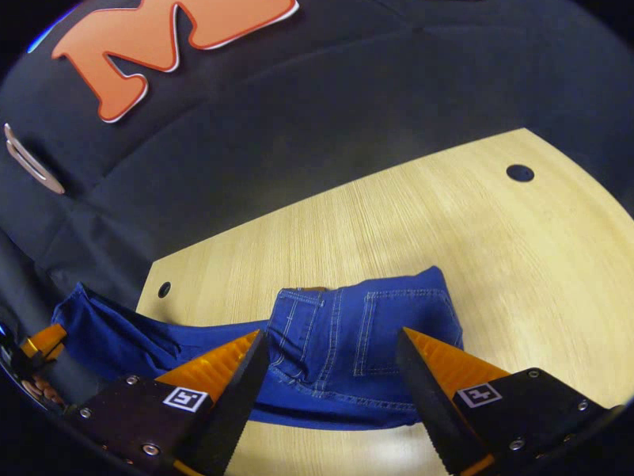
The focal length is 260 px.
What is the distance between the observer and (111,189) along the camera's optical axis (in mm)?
404

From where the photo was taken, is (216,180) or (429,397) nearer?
(429,397)

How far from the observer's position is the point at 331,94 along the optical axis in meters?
0.324

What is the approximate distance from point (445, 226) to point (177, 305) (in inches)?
22.63

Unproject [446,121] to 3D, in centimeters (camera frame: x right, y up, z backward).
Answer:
(24.6, 25.0, -38.8)

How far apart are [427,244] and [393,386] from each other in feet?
0.753

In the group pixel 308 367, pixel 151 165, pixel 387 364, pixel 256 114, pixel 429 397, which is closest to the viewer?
pixel 429 397

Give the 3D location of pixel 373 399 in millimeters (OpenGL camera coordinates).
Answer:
(58, -196, -213)

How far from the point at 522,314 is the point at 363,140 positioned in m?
0.399

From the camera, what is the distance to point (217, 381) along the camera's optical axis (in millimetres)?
89

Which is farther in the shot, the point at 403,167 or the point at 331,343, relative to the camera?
the point at 403,167

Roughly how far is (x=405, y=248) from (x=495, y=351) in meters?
0.213

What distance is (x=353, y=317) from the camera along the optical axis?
300mm

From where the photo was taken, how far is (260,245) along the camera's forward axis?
511 mm

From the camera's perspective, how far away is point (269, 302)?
40.3 centimetres

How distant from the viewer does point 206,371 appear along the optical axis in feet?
0.318

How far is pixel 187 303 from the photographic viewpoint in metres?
0.491

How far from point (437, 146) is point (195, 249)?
0.649 m

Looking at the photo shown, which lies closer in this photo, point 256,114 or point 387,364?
point 387,364

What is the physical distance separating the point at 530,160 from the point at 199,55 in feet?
2.016

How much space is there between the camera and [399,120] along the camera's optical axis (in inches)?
14.99

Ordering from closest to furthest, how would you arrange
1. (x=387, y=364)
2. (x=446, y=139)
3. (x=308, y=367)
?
(x=387, y=364), (x=308, y=367), (x=446, y=139)

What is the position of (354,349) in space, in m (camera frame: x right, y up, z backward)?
(0.043, -0.147, -0.265)
